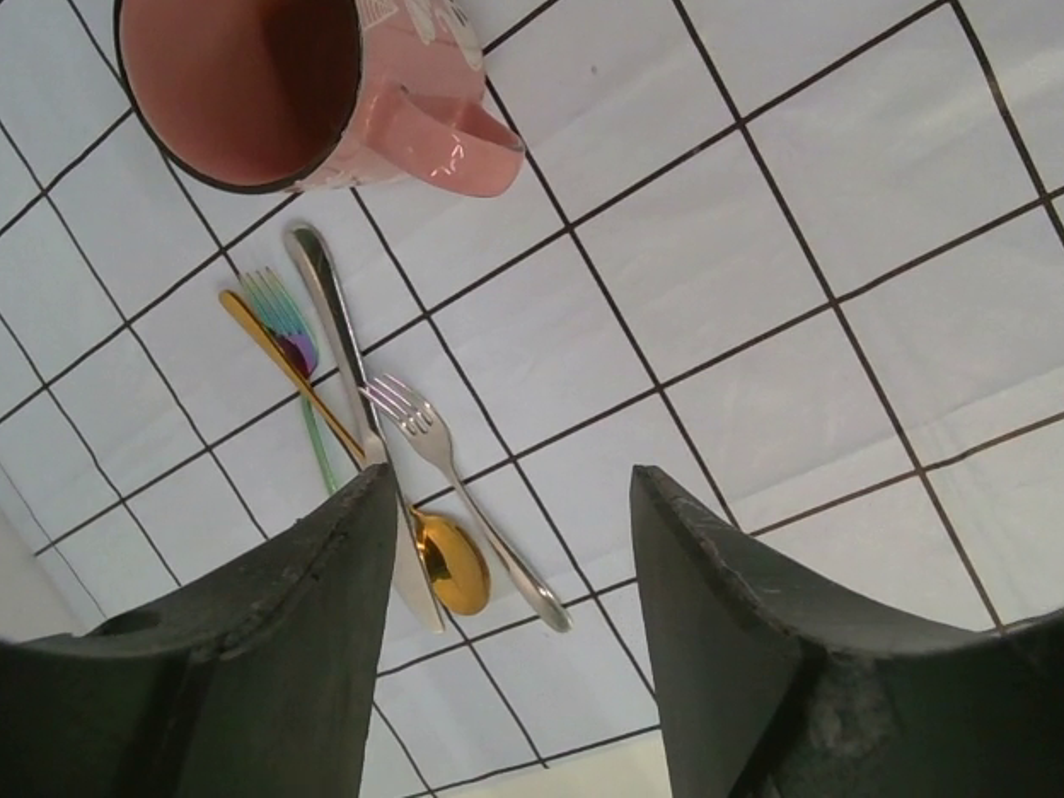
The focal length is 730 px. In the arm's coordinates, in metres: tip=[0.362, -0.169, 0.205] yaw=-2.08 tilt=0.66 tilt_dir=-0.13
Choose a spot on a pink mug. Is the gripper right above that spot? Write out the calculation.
Pink mug: pixel (307, 80)
Where the gripper would land: (636, 319)
Error right in the image ≈ -0.140 m
Error up in the image ≈ 0.103 m
Image right, in the arm's axes = (cos(yaw), sin(yaw)) = (cos(-2.08), sin(-2.08)) = (-0.487, -0.873)
Image up, in the arm's axes = (-sin(yaw), cos(yaw)) = (0.873, -0.487)
Move = error right * image right + error up * image up = -0.140 * (-0.487, -0.873) + 0.103 * (0.873, -0.487) = (0.158, 0.072) m
Target = tip + move = (0.362, -0.169) + (0.158, 0.072) = (0.520, -0.097) m
Distance to move = sqrt(0.158^2 + 0.072^2) = 0.174 m
Lined up (within 0.02 m)? 0.174 >= 0.02, so no
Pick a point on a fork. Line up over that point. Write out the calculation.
Fork: pixel (408, 410)
Where the gripper would land: (636, 319)
Error right in the image ≈ -0.115 m
Error up in the image ≈ -0.051 m
Image right, in the arm's axes = (cos(yaw), sin(yaw)) = (cos(-2.08), sin(-2.08)) = (-0.487, -0.873)
Image up, in the arm's axes = (-sin(yaw), cos(yaw)) = (0.873, -0.487)
Move = error right * image right + error up * image up = -0.115 * (-0.487, -0.873) + (-0.051) * (0.873, -0.487) = (0.011, 0.125) m
Target = tip + move = (0.362, -0.169) + (0.011, 0.125) = (0.373, -0.044) m
Distance to move = sqrt(0.011^2 + 0.125^2) = 0.125 m
Already lined up (within 0.02 m)? 0.125 >= 0.02, so no
